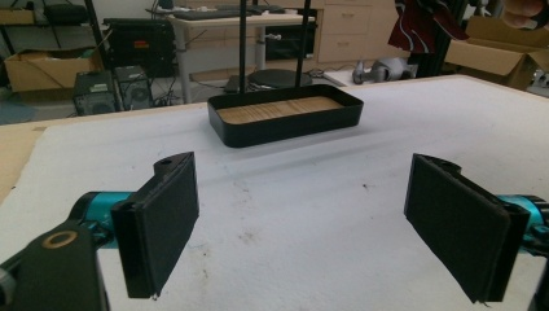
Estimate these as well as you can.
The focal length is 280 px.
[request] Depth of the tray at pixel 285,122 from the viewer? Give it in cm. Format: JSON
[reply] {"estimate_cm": 33.8}
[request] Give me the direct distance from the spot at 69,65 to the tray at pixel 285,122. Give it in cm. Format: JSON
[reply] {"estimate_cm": 236.8}
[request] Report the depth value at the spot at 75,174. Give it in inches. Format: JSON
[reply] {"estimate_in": 10.9}
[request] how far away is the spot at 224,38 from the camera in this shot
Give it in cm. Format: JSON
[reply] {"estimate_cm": 241.9}
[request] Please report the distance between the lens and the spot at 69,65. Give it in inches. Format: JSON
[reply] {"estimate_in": 80.5}
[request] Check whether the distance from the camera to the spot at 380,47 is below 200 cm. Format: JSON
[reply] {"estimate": false}
